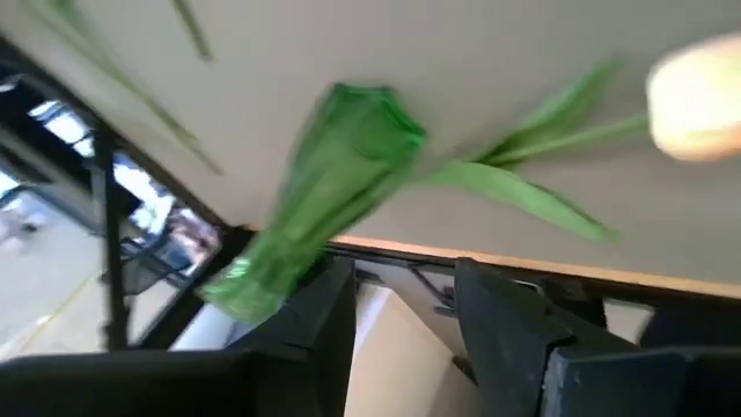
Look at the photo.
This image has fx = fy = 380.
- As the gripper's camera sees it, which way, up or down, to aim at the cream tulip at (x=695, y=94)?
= up
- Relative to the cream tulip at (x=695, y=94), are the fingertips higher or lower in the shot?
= lower
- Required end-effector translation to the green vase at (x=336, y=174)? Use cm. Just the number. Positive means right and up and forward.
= [-3.2, +0.4, +9.1]
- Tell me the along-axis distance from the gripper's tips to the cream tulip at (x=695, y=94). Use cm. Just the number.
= 1.5
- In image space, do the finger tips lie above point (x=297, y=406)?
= yes
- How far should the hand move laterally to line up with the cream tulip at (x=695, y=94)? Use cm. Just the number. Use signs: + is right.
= +8.0
